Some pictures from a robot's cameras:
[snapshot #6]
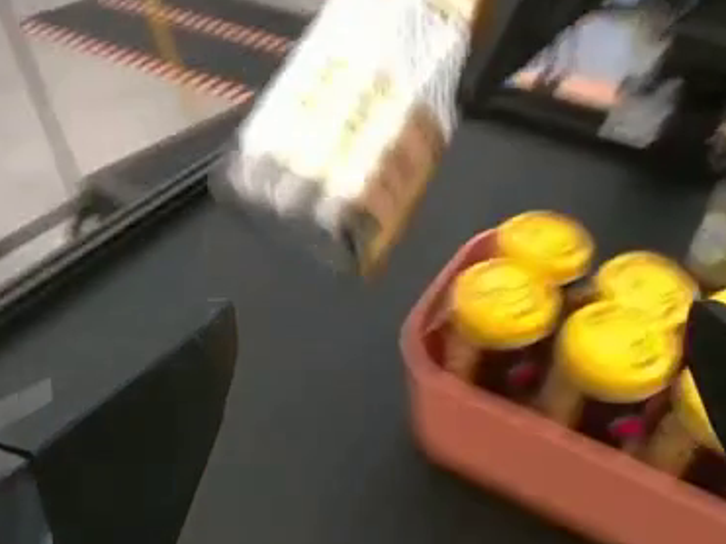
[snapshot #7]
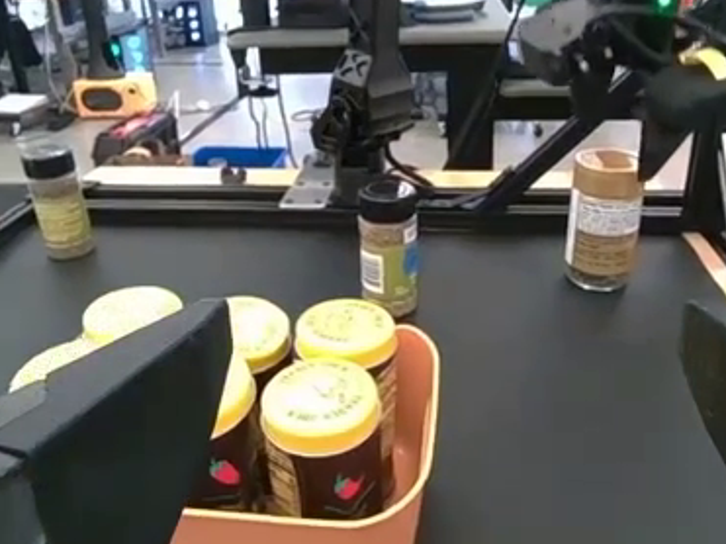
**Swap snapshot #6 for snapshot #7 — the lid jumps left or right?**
Left.

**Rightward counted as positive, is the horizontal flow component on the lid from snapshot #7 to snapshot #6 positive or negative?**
Positive.

